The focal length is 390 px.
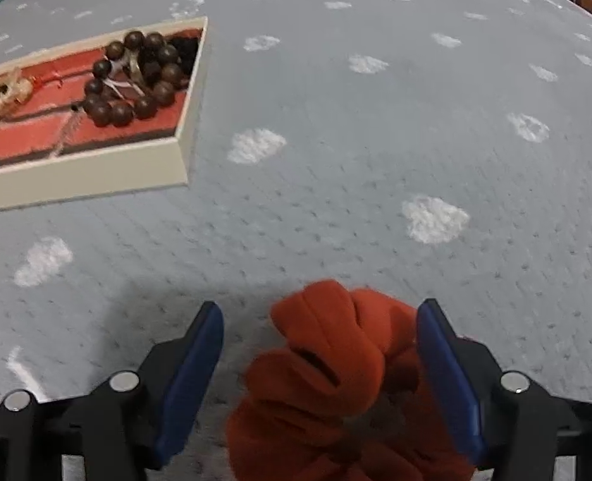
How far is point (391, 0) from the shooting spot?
494mm

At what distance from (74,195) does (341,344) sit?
0.660 ft

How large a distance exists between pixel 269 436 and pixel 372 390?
36 millimetres

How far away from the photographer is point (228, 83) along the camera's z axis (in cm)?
31.5

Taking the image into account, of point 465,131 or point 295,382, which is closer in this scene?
point 295,382

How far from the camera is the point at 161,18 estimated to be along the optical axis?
47.0 centimetres

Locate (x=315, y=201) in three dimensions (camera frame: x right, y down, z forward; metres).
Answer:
(0.011, -0.021, 0.215)

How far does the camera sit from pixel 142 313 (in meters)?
0.169

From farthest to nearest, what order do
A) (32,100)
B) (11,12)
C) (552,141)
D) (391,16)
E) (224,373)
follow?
(11,12)
(391,16)
(32,100)
(552,141)
(224,373)

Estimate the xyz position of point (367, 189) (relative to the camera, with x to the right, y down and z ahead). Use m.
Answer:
(0.041, -0.029, 0.220)

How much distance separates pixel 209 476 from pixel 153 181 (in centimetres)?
16.7

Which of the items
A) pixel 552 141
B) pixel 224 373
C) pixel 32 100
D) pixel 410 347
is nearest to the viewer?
pixel 410 347

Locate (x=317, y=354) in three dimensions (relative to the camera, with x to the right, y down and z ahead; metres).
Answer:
(0.006, 0.032, 0.107)

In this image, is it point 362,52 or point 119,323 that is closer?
point 119,323

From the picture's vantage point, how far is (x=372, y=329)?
0.395ft

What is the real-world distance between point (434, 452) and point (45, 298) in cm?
18.9

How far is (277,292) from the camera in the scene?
0.175 meters

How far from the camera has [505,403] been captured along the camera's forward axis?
67 mm

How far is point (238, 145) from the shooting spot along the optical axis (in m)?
0.252

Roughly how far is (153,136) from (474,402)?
26.6 centimetres

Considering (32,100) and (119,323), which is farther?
(32,100)

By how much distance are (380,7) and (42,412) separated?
0.567 meters

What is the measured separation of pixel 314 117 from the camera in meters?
0.272
